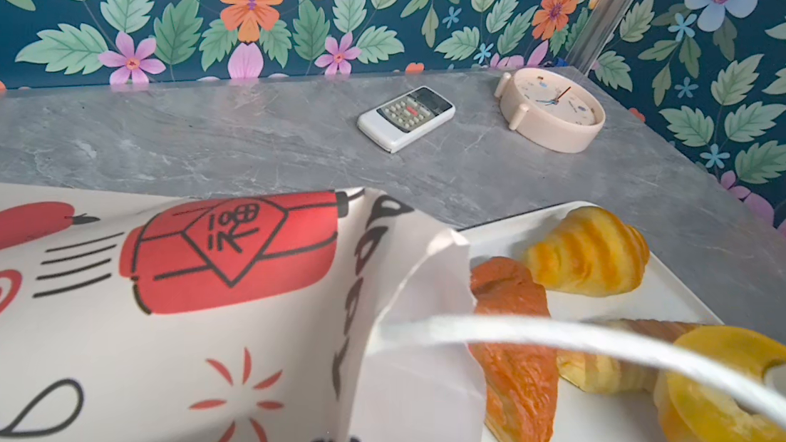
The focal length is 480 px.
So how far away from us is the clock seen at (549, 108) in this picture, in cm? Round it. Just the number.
60
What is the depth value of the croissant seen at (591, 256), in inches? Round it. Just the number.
16
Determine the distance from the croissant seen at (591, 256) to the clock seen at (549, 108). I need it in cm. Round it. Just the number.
25
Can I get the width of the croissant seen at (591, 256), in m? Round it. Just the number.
0.10
